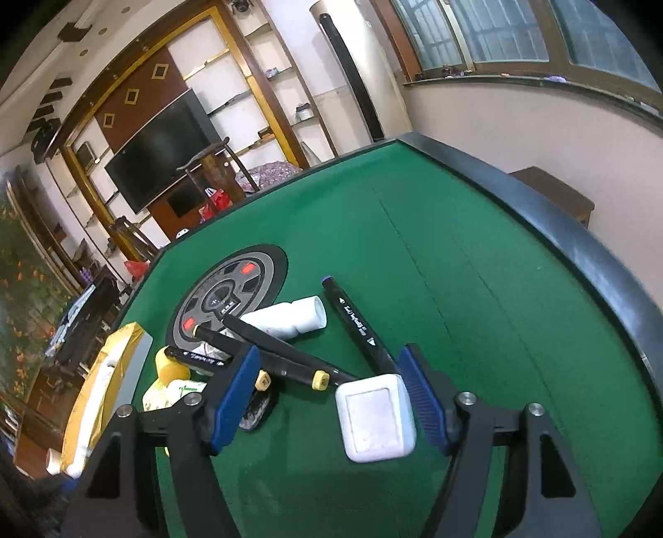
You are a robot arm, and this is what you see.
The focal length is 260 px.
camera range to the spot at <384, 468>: 12 centimetres
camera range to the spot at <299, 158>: 200 centimetres
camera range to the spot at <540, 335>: 13 centimetres
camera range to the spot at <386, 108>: 149 centimetres
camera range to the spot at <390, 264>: 25 centimetres
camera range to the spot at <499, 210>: 24 centimetres
